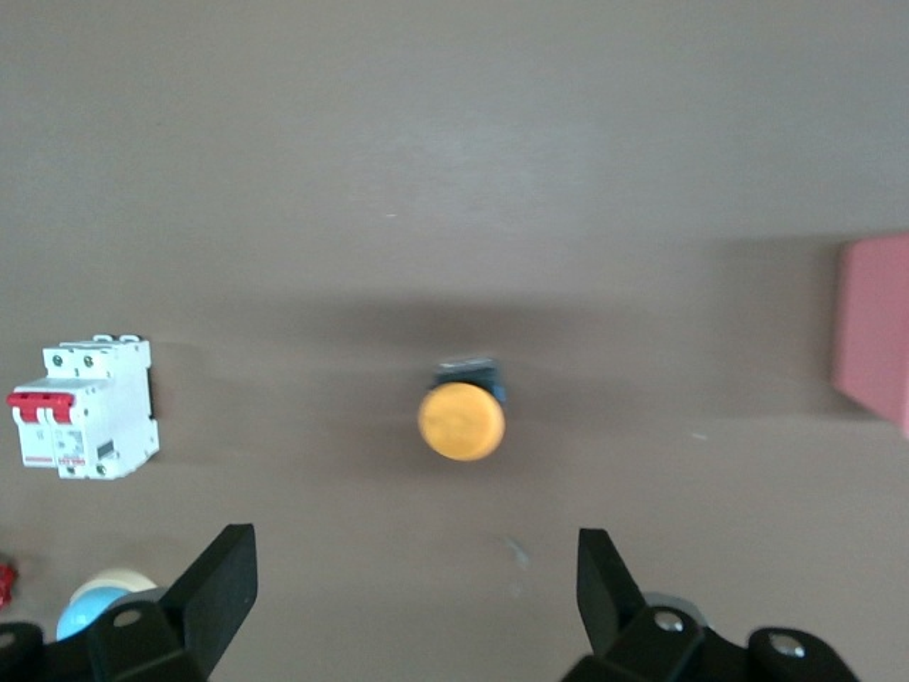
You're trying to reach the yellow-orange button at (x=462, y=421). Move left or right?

Right, as far as I can tell.

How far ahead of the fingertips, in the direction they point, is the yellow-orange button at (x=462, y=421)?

Looks like 0.109 m.

